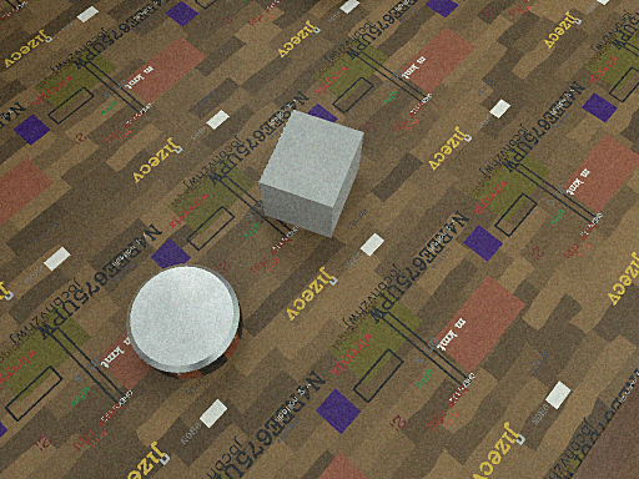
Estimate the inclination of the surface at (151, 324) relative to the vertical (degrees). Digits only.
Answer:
90
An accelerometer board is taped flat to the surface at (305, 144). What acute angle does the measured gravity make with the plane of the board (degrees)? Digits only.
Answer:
90
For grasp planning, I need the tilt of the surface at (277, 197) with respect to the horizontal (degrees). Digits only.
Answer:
90
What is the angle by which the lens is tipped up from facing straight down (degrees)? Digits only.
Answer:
23
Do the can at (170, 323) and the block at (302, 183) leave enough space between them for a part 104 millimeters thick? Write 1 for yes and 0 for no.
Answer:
0
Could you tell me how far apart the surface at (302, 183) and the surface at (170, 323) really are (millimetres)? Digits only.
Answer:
146
